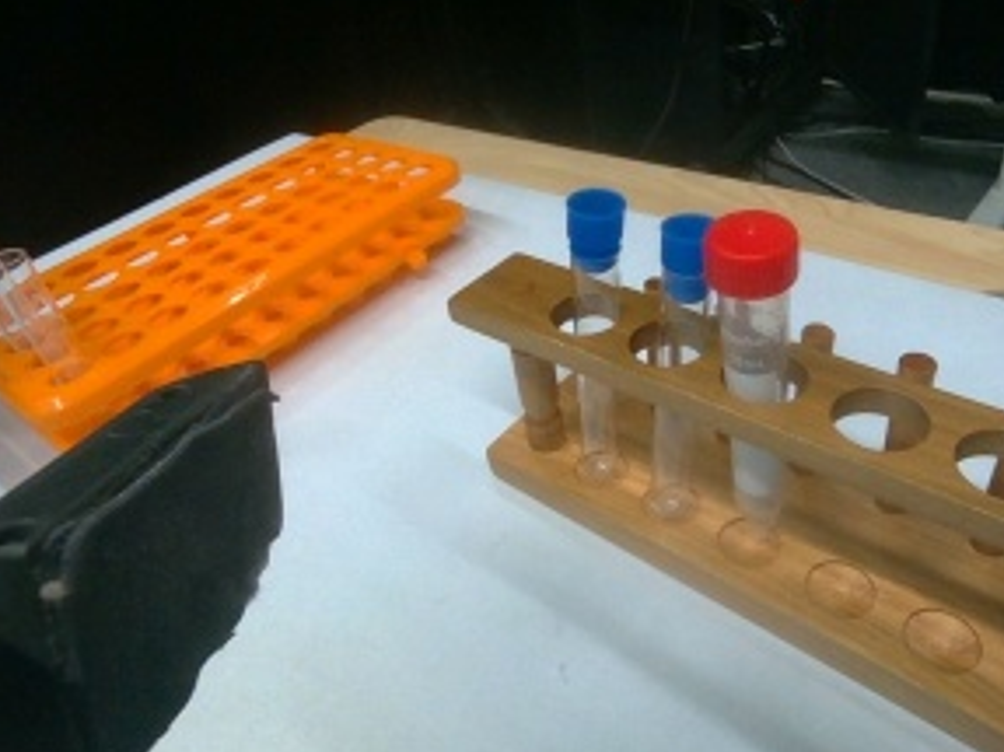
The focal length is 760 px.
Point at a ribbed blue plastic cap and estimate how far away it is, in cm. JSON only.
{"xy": [592, 204], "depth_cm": 20.4}
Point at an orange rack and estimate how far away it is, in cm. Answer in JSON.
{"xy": [201, 288], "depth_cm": 35.2}
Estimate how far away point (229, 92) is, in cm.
125.6
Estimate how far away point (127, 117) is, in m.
1.120
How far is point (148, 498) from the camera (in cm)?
6.4
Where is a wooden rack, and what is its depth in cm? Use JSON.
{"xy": [897, 585], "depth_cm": 22.4}
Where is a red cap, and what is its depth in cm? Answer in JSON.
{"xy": [753, 243], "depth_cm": 16.4}
